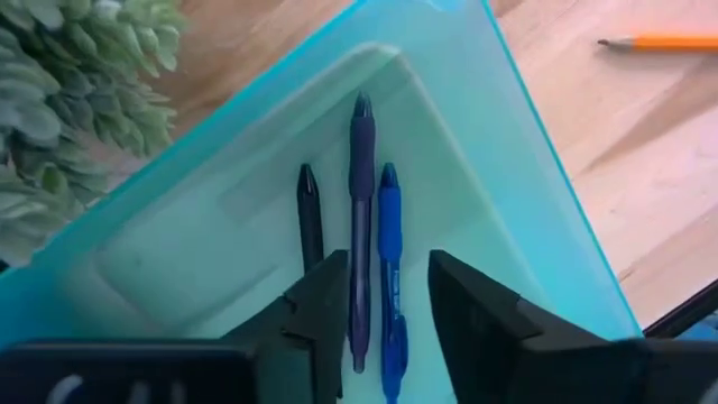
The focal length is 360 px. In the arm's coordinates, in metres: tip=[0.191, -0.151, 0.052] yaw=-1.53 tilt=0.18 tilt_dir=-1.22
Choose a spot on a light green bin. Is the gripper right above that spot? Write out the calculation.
Light green bin: at (224, 225)
Spot straight below the gripper: (361, 207)
Offset right in the image ≈ -0.062 m
Offset up in the image ≈ -0.007 m
Image right, in the arm's axes = (cos(yaw), sin(yaw)) = (cos(-1.53), sin(-1.53)) = (0.041, -0.999)
Image up, in the arm's axes = (-sin(yaw), cos(yaw)) = (0.999, 0.041)
Move = offset right × image right + offset up × image up = -0.062 × (0.041, -0.999) + (-0.007) × (0.999, 0.041) = (-0.010, 0.062) m
New position = tip + move = (0.191, -0.151) + (-0.010, 0.062) = (0.181, -0.089) m
Distance to move = √((-0.010)² + 0.062²) = 0.063 m
Lined up (within 0.02 m)? 0.063 ≥ 0.02, so no
